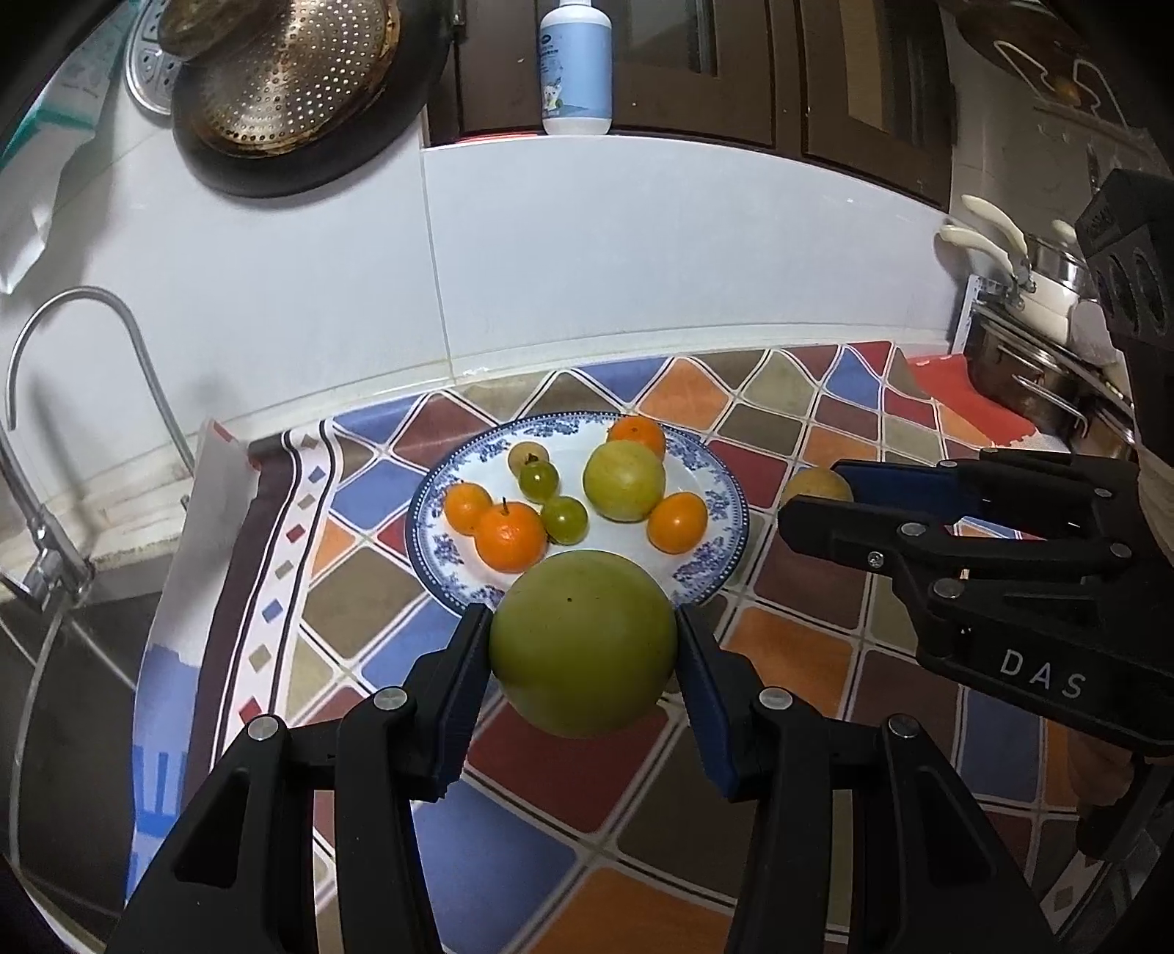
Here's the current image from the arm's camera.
Not the length, the width: how wide is the large green round fruit at (585, 630)? Reply in plain English. Answer: The width across the large green round fruit at (585, 630) works out to 4.6cm.
The large green round fruit at (585, 630) — depth? Reply in plain English. Answer: The range from the camera to the large green round fruit at (585, 630) is 9.6cm.
What's the depth to the blue-and-white plate? Reply in plain English. Answer: The distance from the camera to the blue-and-white plate is 25.2cm.
Could you tell me how far apart the large green round fruit at (585, 630) and the blue-and-white plate at (446, 561) really are? Reply in plain English. Answer: The direct distance between the large green round fruit at (585, 630) and the blue-and-white plate at (446, 561) works out to 17.6cm.
